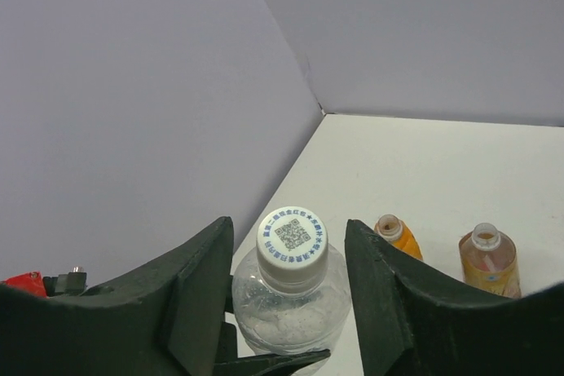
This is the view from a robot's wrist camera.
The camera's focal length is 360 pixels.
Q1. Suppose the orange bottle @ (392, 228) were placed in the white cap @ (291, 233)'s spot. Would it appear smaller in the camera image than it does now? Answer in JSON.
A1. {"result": "no"}

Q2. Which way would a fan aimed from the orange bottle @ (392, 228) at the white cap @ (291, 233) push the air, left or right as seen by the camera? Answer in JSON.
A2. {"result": "left"}

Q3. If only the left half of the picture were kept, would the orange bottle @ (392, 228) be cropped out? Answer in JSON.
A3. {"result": "yes"}

